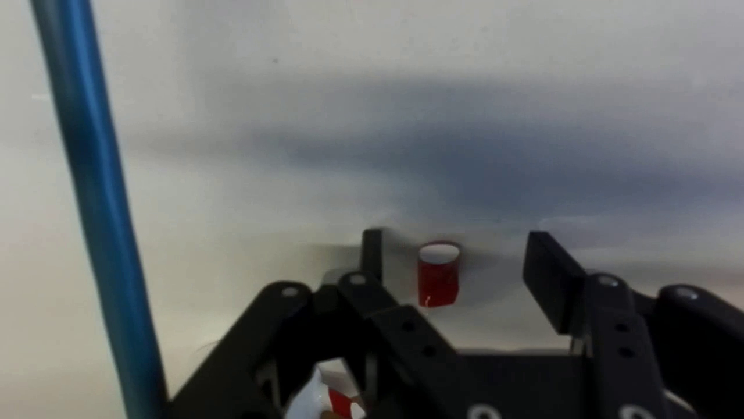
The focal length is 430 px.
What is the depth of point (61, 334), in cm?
21.7
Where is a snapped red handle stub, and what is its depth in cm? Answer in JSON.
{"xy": [437, 254], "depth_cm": 17.8}
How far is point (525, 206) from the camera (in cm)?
16.3
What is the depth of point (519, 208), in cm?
16.3
